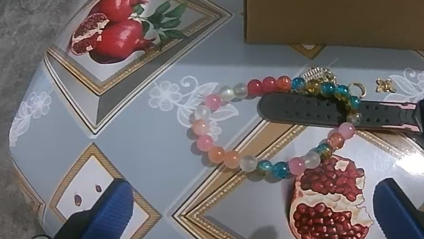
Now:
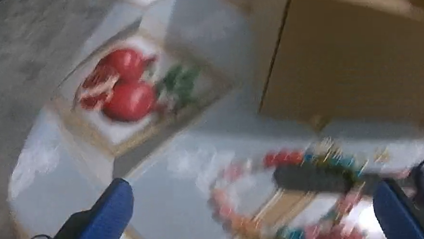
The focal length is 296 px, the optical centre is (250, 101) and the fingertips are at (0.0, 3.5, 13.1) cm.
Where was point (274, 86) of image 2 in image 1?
[251, 6]
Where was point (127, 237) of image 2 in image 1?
[108, 175]
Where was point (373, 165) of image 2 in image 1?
[373, 96]
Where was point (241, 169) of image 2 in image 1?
[223, 98]
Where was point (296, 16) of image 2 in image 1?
out of view
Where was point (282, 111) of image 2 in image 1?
[268, 35]
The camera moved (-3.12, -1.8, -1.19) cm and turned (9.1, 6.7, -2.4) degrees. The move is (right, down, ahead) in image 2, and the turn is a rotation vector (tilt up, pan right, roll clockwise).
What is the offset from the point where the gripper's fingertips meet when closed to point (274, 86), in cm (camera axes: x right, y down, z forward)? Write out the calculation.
In image 1: (251, 6)
Lens distortion: small
Corrected for the turn = (251, 6) rotated by (-9.1, -6.7, 2.4) degrees = (220, 55)
Disparity in x = 220 - 274 = -54 px
Pixels from centre = 220 - 250 = -30 px
Depth = (focal length * move right - pixels from centre * move ahead) / disparity = (296 * (-3.12) - (-30) * (-1.19)) / (-54) = (-923.52 - 35.7) / (-54) = -959.22 / (-54) = 17.8 cm
Right of the camera = (x - centre x) * depth / focal length = (274 - 250) * 17.8 / 296 = 1.4 cm
Down from the camera = (y - centre y) * depth / focal length = (86 - 101) * 17.8 / 296 = -0.9 cm
Offset = (right, down, depth) - fingertips = (1.4, -0.9, 17.8) - (0.0, 3.5, 13.1) = (1.4, -4.4, 4.7) cm
Is that point where the fingertips would close? no
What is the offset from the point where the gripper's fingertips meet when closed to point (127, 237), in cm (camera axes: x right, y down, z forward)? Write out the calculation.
In image 1: (108, 175)
Lens distortion: large, but it has little effect on this depth
Corrected for the turn = (108, 175) rotated by (-9.1, -6.7, 2.4) degrees = (48, 227)
Disparity in x = 48 - 127 = -79 px
Pixels from centre = 48 - 250 = -202 px
Depth = (focal length * move right - pixels from centre * move ahead) / disparity = (296 * (-3.12) - (-202) * (-1.19)) / (-79) = (-923.52 - 240.38) / (-79) = -1163.9 / (-79) = 14.7 cm
Right of the camera ~ -7.1 cm
Down from the camera ~ 7.8 cm
Offset = (right, down, depth) - fingertips = (-7.1, 7.8, 14.7) - (0.0, 3.5, 13.1) = (-7.1, 4.3, 1.6) cm
Is that point where the fingertips would close? no
